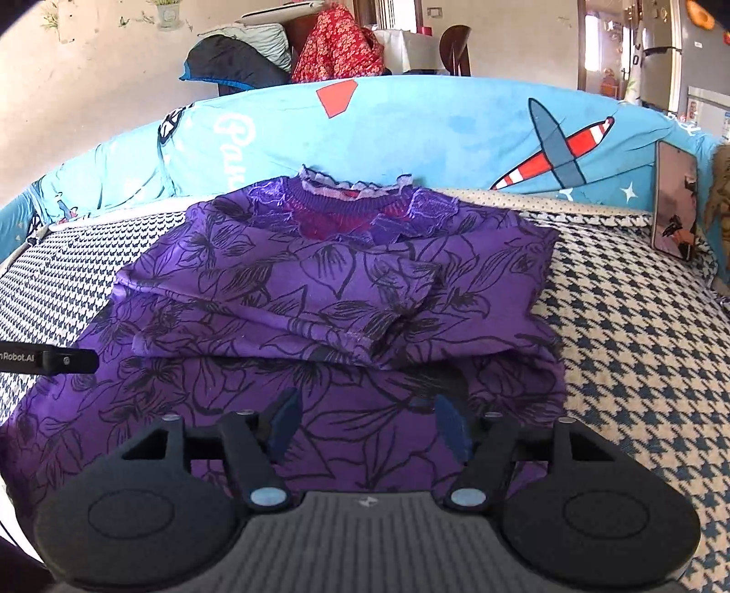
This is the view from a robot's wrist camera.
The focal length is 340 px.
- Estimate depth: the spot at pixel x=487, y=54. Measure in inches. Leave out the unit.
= 102.1
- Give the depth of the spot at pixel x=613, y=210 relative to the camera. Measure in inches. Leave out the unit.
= 13.8
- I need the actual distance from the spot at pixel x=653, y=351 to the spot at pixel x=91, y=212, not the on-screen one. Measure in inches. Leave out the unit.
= 41.2
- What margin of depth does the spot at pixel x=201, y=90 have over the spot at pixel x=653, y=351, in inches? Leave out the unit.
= 47.0
